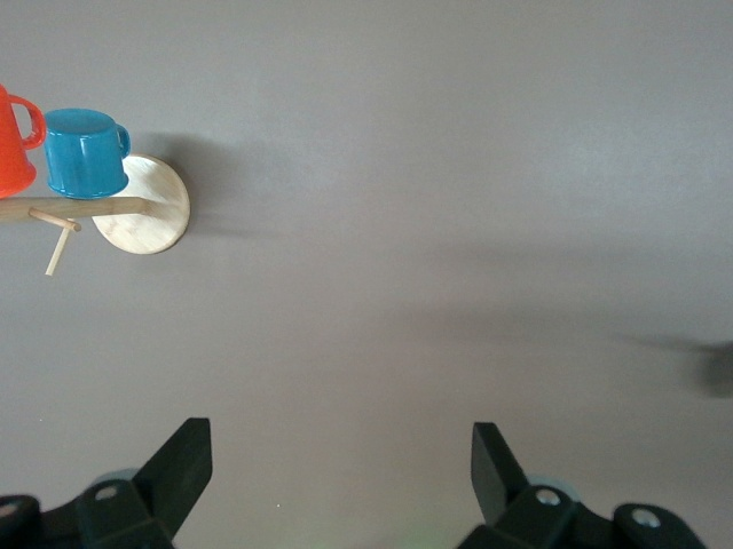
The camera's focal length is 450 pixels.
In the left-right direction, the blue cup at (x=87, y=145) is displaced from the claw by 27 centimeters left.
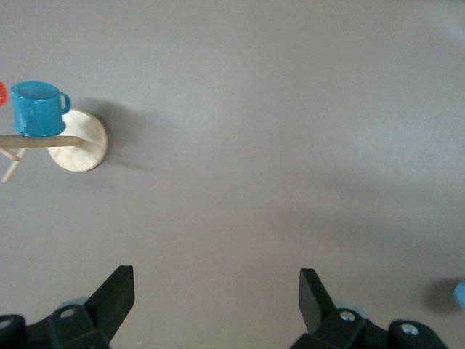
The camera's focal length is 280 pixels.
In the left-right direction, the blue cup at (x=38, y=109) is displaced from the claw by 30 centimeters left.
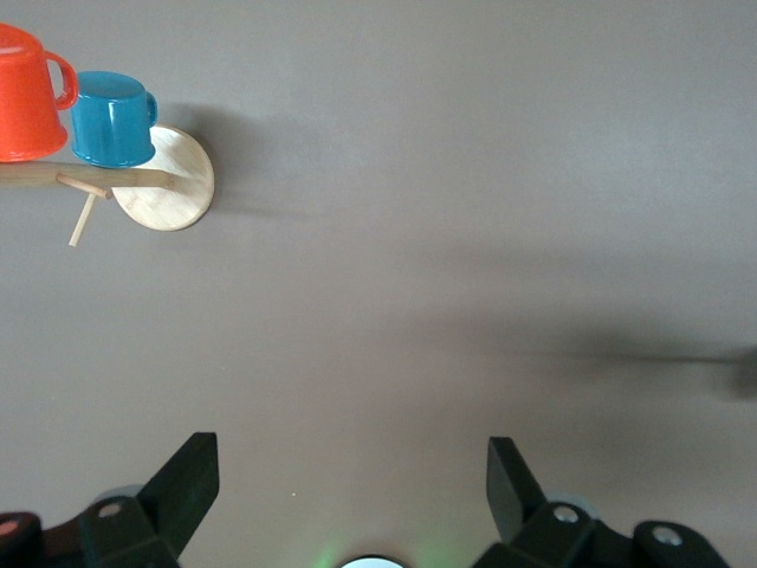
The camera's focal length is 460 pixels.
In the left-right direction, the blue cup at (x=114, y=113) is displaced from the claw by 24 centimeters left.
